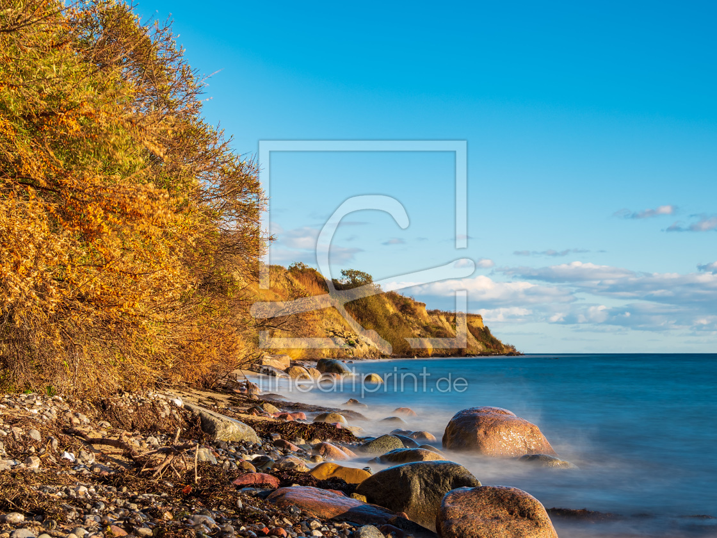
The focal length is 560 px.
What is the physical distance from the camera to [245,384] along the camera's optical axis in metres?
22.2

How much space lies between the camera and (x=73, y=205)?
771 centimetres

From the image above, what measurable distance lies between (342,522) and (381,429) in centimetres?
994

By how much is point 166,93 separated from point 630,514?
13658mm

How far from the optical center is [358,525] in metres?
6.88

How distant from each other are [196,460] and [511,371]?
5431cm

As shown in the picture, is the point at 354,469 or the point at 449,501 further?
the point at 354,469

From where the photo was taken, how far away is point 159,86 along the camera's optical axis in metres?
13.9

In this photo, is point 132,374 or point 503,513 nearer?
point 503,513

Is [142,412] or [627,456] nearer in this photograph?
[142,412]

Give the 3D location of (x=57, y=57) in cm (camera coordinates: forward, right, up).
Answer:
(782, -419, 294)

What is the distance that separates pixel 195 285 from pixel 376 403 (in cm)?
1148

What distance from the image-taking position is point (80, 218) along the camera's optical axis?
775cm

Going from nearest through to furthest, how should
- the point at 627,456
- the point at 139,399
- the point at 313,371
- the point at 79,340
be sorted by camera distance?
the point at 79,340, the point at 139,399, the point at 627,456, the point at 313,371

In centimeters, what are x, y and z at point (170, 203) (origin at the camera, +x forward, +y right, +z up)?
(902, -302, 104)

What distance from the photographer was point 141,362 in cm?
1076

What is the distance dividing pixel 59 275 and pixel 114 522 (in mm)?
4037

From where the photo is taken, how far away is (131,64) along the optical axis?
43.3ft

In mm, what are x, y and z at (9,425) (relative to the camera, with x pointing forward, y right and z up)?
(7414, -4597, -2065)

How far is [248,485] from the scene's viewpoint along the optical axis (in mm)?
7897

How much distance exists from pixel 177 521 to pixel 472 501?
3.66m

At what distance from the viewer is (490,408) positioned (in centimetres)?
1431

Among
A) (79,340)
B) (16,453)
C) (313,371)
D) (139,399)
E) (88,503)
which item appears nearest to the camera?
(88,503)
